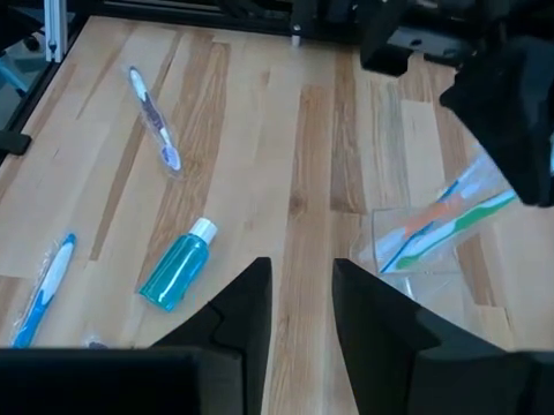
How far does the teal tube at (174, 265) lie from the point of view of this shot? Measure in meters. Leave out the unit. 0.337
the depth at pixel (179, 262)? Measure in meters. Leave out the unit. 0.339
is pixel (242, 281) closer than 0.2 metres to the camera
Reply YES or NO. YES
Give the depth of pixel (134, 253) relative to the camera. Measure in meters. Leave out the unit. 0.360
is pixel (518, 308) closer than 0.2 metres to the camera
Reply YES or NO. NO
Figure out whether pixel (79, 294) or pixel (212, 137) is nearer the camera. pixel (79, 294)
Compute the depth of pixel (191, 53) in camera coordinates. Measure in meters. Leave out the unit. 0.515
What is the direct line distance between pixel (179, 262) and the teal tube at (174, 265)? Measure in meters. Leave out the unit. 0.005
